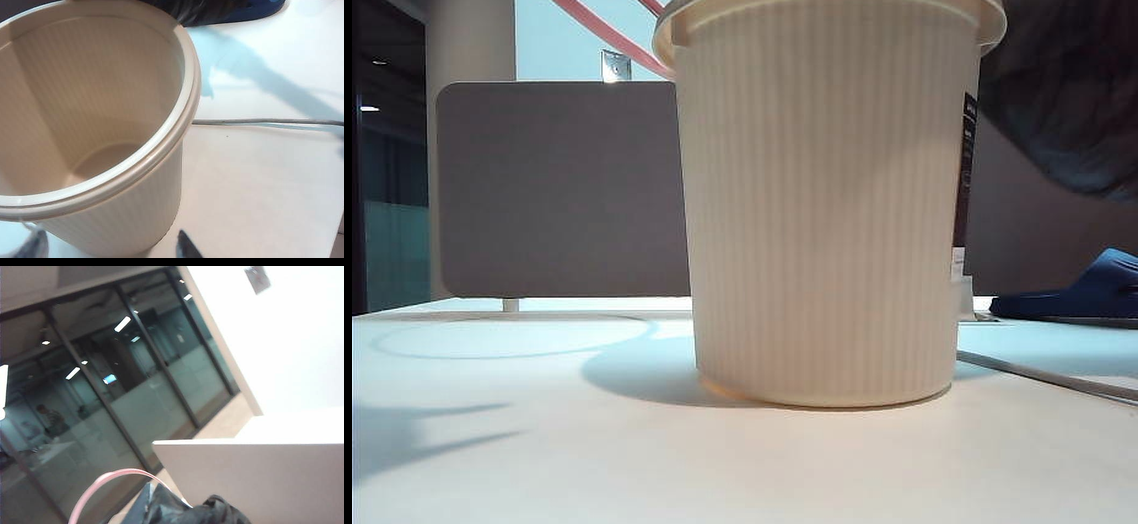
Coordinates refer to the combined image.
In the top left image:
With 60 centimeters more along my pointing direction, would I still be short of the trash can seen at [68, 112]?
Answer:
Nope
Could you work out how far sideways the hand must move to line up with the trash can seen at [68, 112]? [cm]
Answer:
left: 9.6
